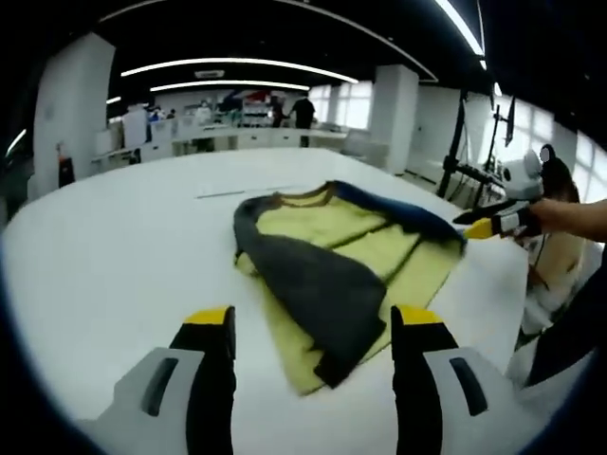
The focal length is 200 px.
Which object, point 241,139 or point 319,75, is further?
point 319,75

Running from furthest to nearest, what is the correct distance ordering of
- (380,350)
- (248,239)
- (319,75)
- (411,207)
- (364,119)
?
(319,75) → (364,119) → (411,207) → (248,239) → (380,350)

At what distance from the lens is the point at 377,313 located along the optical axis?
0.171 meters

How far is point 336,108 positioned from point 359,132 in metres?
3.842

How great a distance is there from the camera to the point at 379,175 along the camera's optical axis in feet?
2.438

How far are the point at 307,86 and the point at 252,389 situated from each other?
7.166m

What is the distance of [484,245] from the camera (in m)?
0.342

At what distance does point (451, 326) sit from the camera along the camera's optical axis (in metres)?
0.170

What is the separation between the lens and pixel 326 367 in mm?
131

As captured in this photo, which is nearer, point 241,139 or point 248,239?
point 248,239

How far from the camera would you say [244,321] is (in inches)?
6.61

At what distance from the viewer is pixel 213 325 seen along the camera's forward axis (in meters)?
0.080

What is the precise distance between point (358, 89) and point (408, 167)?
2562 millimetres

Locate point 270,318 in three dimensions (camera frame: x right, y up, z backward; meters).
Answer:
(-0.039, -0.091, -0.173)

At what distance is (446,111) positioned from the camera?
11.183 ft

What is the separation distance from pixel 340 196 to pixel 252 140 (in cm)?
208.5

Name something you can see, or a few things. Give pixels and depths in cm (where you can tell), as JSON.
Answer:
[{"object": "dark grey sleeve", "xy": [313, 294], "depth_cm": 18.0}, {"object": "white table", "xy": [104, 247]}, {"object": "thin pale strip", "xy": [237, 192], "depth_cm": 43.9}]

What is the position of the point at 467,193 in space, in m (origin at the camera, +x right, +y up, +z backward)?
(1.422, 0.259, -1.432)
